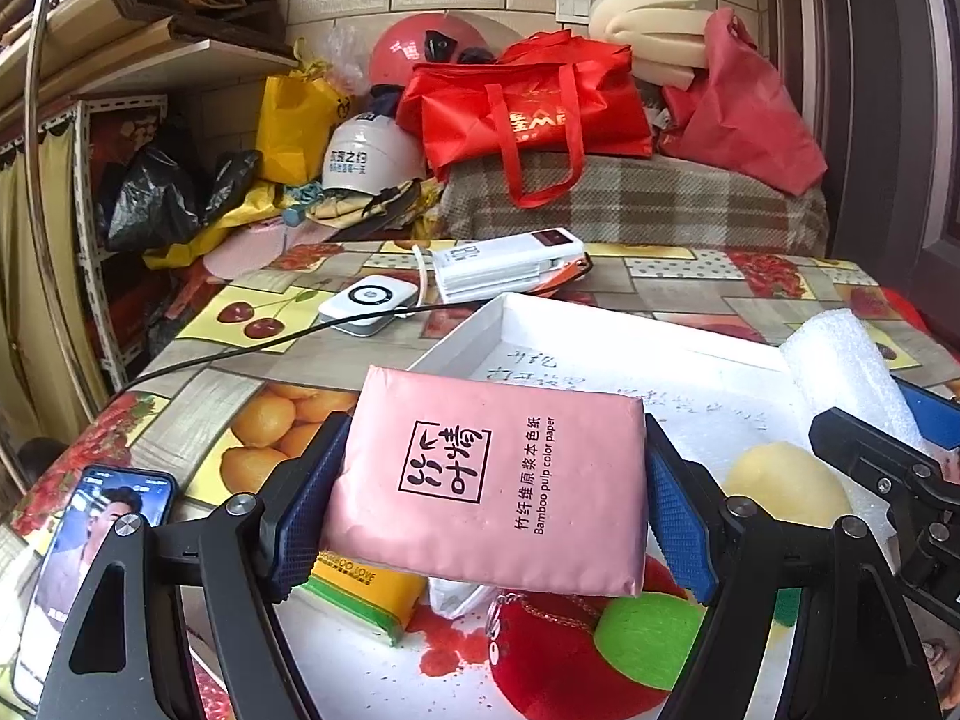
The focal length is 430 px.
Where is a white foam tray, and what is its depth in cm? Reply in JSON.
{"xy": [636, 339], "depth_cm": 29.8}
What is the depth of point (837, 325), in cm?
12.4
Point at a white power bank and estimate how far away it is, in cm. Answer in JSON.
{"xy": [504, 266], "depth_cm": 40.7}
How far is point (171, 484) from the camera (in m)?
0.167
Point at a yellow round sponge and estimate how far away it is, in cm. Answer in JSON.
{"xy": [786, 486], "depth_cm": 12.4}
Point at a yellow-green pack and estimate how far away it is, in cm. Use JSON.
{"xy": [364, 590], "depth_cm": 12.1}
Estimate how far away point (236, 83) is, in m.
0.818
